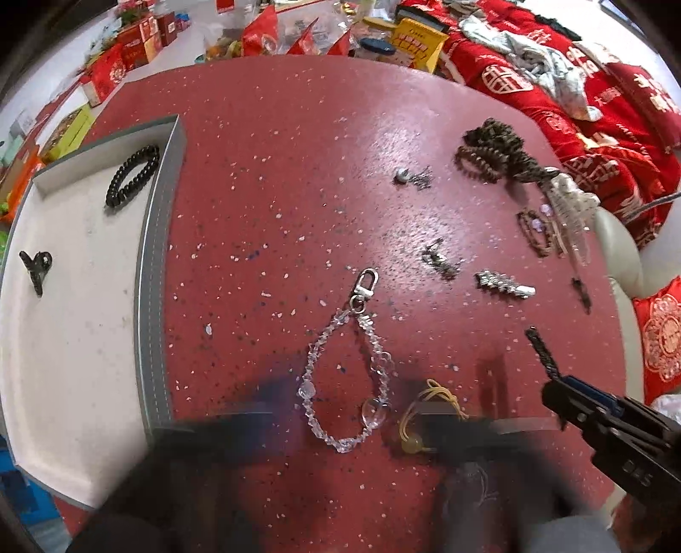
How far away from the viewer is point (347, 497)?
12.8 cm

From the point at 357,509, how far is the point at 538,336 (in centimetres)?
16.6

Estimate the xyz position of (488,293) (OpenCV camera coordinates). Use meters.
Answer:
(0.118, 0.002, 0.191)

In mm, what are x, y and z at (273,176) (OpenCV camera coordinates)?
(-54, -88, 184)

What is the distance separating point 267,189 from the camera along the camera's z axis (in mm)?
179

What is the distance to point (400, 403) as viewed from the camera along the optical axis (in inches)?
6.03

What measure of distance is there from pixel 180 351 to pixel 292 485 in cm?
10.7

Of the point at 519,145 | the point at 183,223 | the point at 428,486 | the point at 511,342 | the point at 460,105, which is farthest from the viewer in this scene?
the point at 460,105

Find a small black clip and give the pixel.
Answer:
[36,268]

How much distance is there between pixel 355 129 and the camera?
217 mm

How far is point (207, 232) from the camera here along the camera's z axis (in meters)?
0.161

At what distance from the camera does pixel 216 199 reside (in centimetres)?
16.9

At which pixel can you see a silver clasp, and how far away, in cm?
(364,291), 16.7 cm

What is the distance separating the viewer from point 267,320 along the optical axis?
0.502 ft

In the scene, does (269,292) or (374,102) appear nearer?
(269,292)

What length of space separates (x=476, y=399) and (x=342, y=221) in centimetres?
16.3

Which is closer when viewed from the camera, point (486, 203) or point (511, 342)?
point (511, 342)

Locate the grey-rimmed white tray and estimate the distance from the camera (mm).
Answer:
(151,255), 125 mm

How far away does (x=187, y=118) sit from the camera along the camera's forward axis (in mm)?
190

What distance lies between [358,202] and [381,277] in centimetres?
6.2

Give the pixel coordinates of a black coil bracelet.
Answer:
[132,175]
